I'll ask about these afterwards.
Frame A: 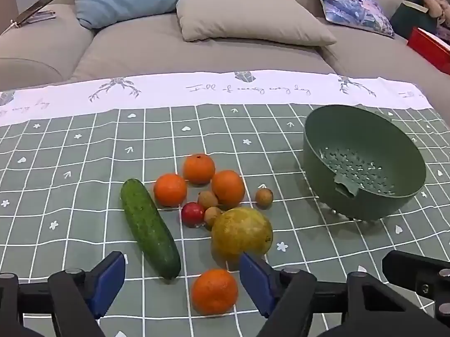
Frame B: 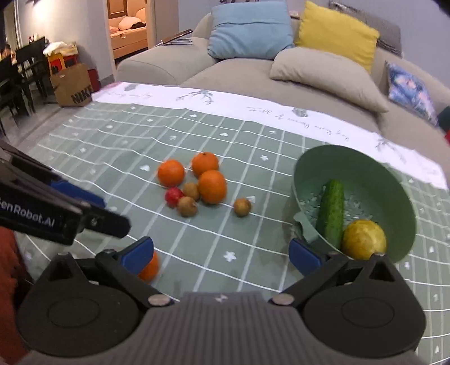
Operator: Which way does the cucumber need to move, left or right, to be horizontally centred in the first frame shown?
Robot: right
